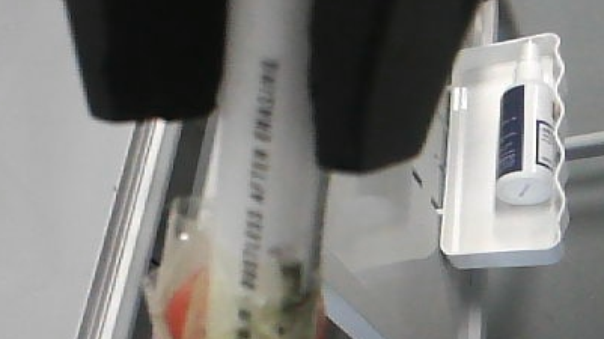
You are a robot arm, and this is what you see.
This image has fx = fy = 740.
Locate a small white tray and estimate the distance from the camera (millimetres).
<503, 225>, 553 mm

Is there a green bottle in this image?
No

